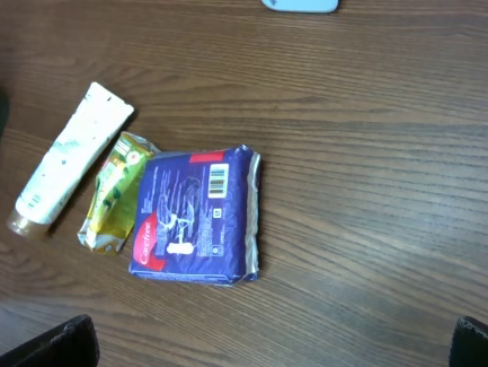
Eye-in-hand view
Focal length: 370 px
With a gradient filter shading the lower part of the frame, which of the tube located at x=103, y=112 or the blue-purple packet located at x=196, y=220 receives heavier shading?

the blue-purple packet

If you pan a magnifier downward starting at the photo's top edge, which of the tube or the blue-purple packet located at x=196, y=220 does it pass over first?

the tube

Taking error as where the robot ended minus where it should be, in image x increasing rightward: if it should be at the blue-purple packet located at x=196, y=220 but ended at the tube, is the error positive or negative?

negative

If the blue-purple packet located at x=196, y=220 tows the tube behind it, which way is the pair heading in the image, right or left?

right

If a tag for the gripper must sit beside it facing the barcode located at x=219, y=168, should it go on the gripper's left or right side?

left

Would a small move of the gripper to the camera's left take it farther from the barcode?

no

